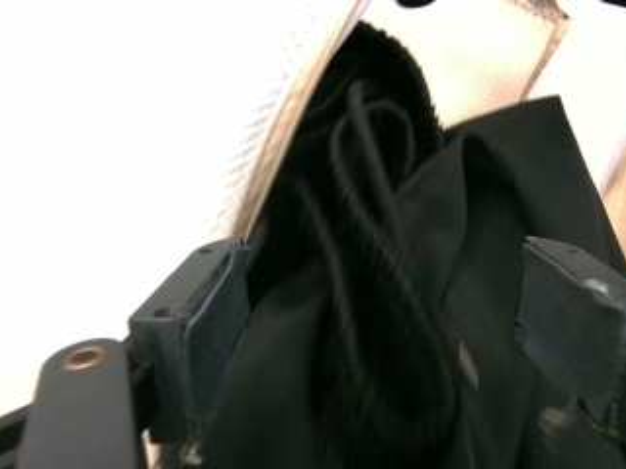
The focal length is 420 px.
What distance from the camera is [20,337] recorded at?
0.200m

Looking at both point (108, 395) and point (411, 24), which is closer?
point (108, 395)

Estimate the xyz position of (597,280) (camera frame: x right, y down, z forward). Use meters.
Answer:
(0.052, 0.008, 0.073)

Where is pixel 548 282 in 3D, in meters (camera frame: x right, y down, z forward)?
(0.048, 0.010, 0.083)

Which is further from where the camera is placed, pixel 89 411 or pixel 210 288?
pixel 210 288

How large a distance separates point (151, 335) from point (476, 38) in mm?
345

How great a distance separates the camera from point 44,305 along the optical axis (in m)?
0.204

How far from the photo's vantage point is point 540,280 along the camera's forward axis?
0.085 m

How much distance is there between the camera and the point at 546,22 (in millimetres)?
331

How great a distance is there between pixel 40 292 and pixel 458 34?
0.327m

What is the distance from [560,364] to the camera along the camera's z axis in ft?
0.264

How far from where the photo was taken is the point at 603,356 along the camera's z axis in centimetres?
6.9

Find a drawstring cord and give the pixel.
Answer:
(366, 196)

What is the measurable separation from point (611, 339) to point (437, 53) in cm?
29.7

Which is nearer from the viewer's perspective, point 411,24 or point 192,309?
point 192,309

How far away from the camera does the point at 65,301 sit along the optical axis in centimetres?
20.4

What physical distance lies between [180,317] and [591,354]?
0.232 feet

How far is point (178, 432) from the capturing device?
0.070 meters
